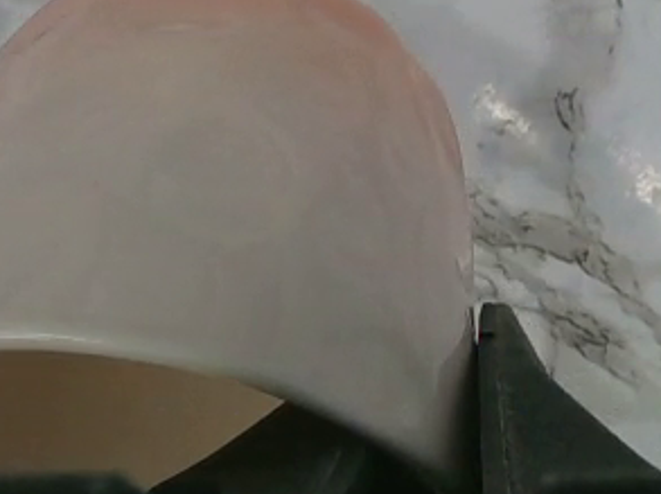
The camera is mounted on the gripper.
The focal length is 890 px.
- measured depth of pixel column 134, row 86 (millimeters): 116
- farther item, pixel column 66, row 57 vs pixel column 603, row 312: pixel column 603, row 312
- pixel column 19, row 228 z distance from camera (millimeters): 98
